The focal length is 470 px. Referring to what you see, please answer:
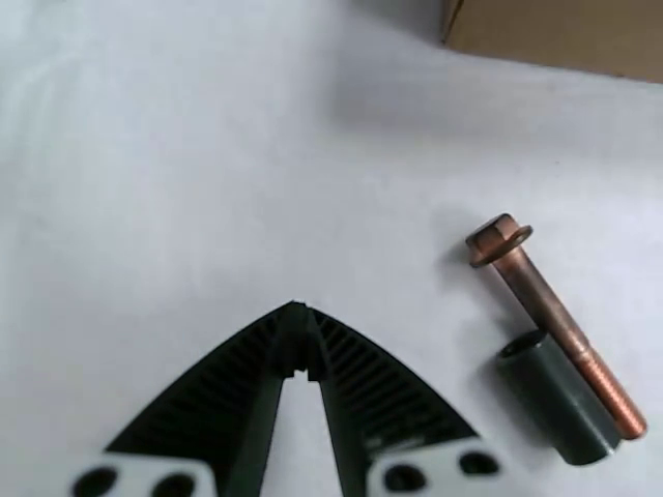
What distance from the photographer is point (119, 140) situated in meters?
0.160

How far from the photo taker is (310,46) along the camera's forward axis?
0.565 ft

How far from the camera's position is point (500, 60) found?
17.2cm

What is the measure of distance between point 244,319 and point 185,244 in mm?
31

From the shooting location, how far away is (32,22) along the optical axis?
170mm

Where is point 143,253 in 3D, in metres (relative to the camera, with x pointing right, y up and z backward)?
(-0.060, -0.002, -0.150)

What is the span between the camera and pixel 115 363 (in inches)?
5.58

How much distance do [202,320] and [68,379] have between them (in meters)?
0.042

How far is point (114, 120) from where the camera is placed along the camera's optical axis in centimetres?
16.1

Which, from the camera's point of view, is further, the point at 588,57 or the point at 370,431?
the point at 588,57

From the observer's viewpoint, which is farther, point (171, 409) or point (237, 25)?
point (237, 25)

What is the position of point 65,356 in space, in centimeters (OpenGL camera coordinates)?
(-8.0, -3.3, -14.2)

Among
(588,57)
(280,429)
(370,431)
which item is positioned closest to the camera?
(370,431)

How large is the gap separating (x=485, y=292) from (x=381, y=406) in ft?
0.237

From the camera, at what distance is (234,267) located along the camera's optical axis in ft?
0.494

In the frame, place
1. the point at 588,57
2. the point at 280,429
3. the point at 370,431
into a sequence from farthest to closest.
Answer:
1. the point at 588,57
2. the point at 280,429
3. the point at 370,431

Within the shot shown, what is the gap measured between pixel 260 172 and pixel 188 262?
0.126ft

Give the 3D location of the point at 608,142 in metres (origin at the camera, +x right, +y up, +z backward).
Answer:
(0.099, 0.038, -0.168)

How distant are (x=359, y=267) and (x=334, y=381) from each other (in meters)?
0.055

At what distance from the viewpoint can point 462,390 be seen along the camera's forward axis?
0.475 feet

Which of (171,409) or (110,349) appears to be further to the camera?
(110,349)

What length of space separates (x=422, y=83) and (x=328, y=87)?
0.034 metres

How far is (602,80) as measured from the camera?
6.81 inches
